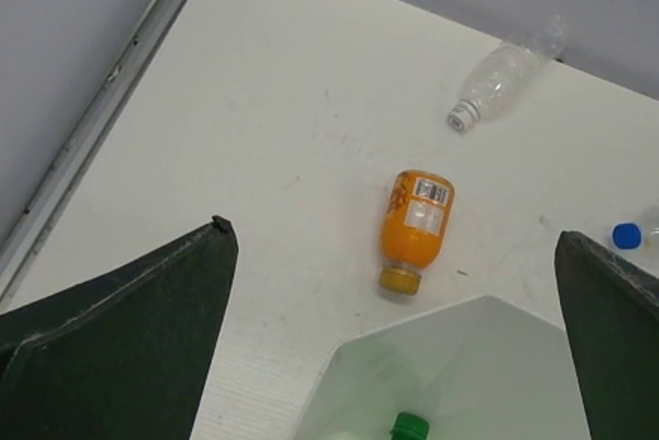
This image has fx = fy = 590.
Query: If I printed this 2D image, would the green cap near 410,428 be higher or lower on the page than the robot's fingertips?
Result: Lower.
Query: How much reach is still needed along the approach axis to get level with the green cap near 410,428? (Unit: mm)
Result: ~64 mm.
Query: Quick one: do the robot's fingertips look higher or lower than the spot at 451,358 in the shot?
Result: Higher.
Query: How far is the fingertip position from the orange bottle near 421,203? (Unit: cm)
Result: ~43.0 cm.
